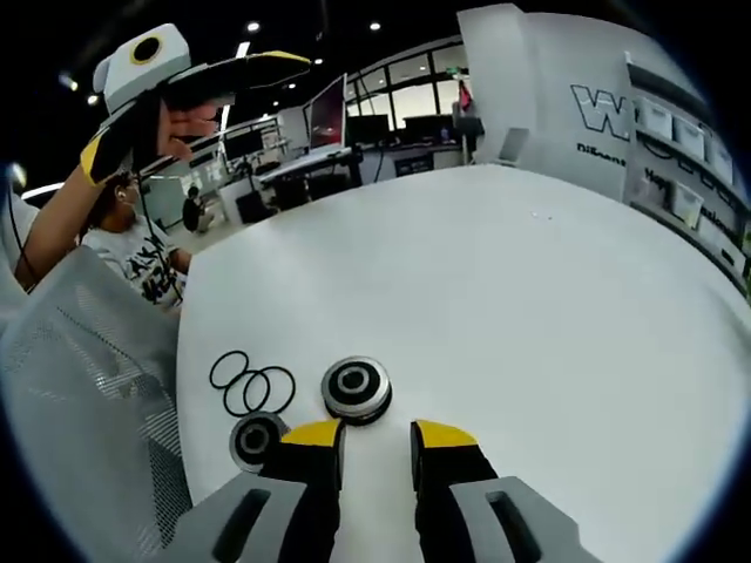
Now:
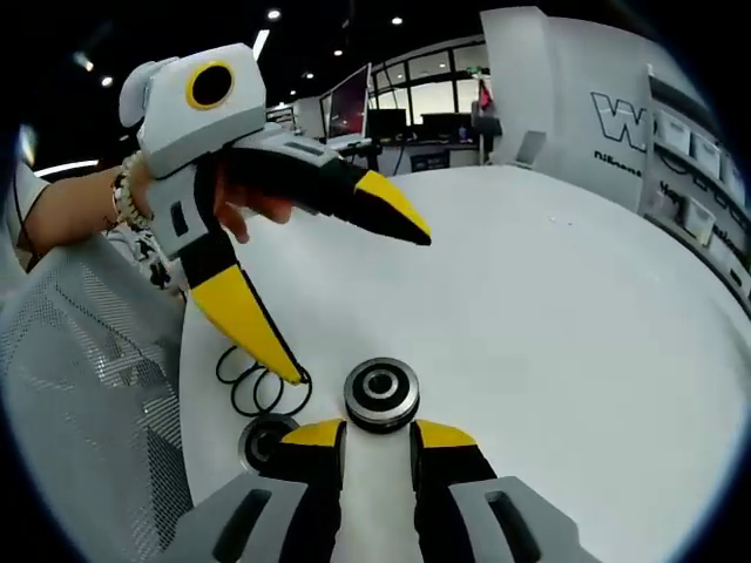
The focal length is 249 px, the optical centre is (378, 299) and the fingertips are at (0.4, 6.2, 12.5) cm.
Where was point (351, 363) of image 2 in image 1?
[328, 362]
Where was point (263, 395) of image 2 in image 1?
[252, 397]
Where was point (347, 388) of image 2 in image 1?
[324, 385]
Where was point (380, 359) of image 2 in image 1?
[355, 357]
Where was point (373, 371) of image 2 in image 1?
[347, 368]
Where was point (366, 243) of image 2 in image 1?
[347, 247]
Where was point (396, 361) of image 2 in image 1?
[368, 359]
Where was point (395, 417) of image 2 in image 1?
[368, 409]
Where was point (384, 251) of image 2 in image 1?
[364, 254]
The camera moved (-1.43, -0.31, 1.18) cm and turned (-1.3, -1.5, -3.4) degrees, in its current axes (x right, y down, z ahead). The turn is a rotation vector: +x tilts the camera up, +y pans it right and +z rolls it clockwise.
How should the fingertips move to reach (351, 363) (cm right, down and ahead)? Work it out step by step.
Same point in image 1: (328, 362)
Lens distortion: too large to triangulate
Estimated depth ≈ 16.8 cm
Right of the camera = (x - centre x) · depth / focal length = (351 - 378) · 16.8 / 249 = -1.8 cm
Down from the camera = (y - centre y) · depth / focal length = (363 - 299) · 16.8 / 249 = 4.3 cm
Offset = (right, down, depth) - fingertips = (-1.8, 4.3, 16.8) - (0.4, 6.2, 12.5) = (-2.2, -1.9, 4.3) cm
Would the fingertips close on that exact spot? no
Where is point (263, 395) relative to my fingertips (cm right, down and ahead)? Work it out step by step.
Same point in image 1: (252, 397)
Lens distortion: too large to triangulate
Estimated depth ≈ 14.9 cm
Right of the camera ≈ -7.9 cm
Down from the camera ≈ 6.6 cm
Offset = (right, down, depth) - fingertips = (-7.9, 6.6, 14.9) - (0.4, 6.2, 12.5) = (-8.3, 0.4, 2.4) cm
Would the fingertips close on that exact spot? no
